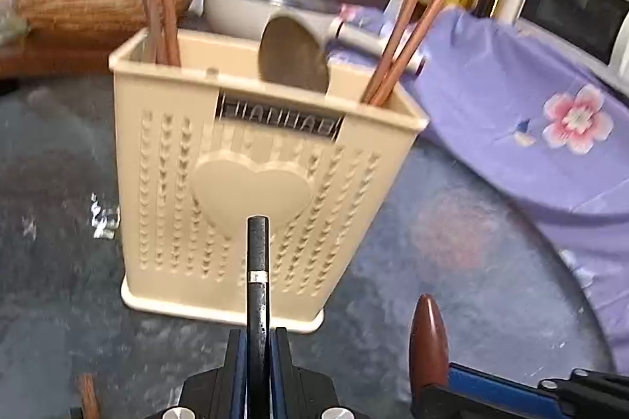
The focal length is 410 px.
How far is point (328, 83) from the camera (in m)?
0.210
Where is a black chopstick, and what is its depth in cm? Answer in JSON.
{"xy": [258, 280], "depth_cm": 12.2}
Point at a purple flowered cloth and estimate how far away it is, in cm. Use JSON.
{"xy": [580, 134], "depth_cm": 61.0}
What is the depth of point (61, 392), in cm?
19.5
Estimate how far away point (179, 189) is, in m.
0.191
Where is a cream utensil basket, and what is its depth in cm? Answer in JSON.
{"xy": [262, 193], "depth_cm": 19.0}
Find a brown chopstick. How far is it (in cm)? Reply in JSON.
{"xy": [91, 399], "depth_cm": 19.1}
